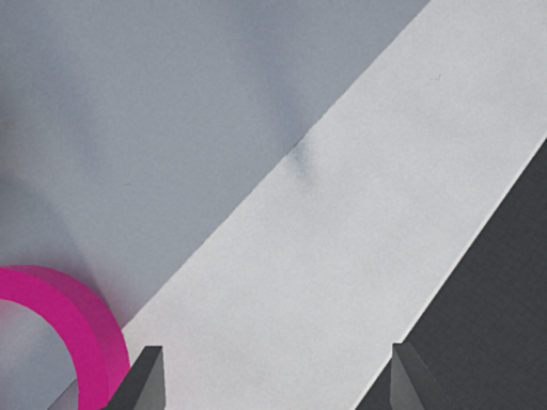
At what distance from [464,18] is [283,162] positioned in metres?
0.101

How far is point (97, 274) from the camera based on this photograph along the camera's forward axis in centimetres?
21.9

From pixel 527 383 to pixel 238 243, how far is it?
1.080m

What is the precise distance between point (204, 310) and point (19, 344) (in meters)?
0.083

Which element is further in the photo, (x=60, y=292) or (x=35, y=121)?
(x=35, y=121)

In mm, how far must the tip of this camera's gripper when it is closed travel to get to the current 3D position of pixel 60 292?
93

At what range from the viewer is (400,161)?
8.51 inches

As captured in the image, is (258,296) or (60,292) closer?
(60,292)

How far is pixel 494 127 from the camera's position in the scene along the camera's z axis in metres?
0.214

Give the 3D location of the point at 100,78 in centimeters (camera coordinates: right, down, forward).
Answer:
(-7.8, -5.7, 22.6)

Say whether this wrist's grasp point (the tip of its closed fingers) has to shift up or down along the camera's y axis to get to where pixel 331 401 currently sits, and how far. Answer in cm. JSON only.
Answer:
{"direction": "down", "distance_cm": 2.7}

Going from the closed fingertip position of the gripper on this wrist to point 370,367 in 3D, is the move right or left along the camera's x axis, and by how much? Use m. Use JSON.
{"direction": "right", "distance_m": 0.039}

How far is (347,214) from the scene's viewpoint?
0.216m

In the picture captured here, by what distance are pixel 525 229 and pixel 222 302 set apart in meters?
1.045

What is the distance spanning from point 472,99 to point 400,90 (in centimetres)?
3.1

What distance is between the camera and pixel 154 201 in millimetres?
220

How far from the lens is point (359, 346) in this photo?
212 mm

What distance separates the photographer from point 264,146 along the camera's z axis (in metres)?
0.218

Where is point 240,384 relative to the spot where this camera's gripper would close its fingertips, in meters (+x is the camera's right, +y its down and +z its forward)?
(-0.015, 0.021, 0.050)

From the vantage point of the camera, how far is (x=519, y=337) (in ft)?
3.534

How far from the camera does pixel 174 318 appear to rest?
21.8 cm

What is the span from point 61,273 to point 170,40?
0.114m

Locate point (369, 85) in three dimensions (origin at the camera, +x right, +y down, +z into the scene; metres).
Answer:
(0.042, -0.052, 0.219)

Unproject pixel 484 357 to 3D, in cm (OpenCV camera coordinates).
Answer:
(45.5, 32.8, 108.0)

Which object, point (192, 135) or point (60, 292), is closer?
point (60, 292)
